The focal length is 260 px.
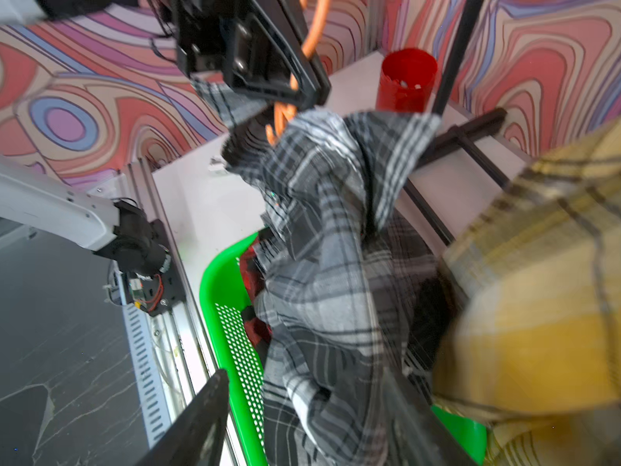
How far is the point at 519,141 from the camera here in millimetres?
582

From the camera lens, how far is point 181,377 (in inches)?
17.26

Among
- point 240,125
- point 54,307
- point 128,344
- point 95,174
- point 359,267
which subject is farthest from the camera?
point 95,174

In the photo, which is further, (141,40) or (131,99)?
(131,99)

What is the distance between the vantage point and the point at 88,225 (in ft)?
1.199

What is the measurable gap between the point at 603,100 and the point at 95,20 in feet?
2.937

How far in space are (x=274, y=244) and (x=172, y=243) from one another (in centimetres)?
30.6

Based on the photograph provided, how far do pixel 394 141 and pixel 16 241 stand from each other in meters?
0.871

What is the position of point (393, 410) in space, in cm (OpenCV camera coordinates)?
(2.6, 5.2, 8.3)

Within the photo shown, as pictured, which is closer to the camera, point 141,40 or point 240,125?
point 240,125

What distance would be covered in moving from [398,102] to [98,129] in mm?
653

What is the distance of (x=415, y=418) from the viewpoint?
0.073m

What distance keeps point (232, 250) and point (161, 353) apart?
0.727 feet

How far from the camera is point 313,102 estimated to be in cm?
17.7

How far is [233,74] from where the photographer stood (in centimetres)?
20.1

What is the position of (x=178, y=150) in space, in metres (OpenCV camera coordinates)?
(-0.365, -0.211, 0.716)

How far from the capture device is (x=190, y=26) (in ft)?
0.604

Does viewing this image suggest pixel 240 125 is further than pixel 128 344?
No

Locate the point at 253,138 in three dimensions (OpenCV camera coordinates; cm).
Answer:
(-5.3, -8.1, 24.0)

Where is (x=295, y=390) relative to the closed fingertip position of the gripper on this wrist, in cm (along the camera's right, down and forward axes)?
(-0.9, 4.0, 6.6)

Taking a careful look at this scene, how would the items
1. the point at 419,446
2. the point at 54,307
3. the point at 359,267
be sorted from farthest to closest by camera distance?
1. the point at 54,307
2. the point at 359,267
3. the point at 419,446

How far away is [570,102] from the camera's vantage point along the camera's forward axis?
477mm

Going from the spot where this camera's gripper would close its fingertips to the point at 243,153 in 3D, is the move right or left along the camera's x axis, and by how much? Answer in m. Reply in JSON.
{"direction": "left", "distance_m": 0.061}

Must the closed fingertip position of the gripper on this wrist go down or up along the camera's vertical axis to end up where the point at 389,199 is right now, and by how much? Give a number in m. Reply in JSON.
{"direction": "up", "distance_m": 0.068}

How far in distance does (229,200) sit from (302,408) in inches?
19.68

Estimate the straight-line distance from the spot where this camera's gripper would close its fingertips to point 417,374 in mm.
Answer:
151

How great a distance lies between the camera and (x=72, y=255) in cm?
56.7
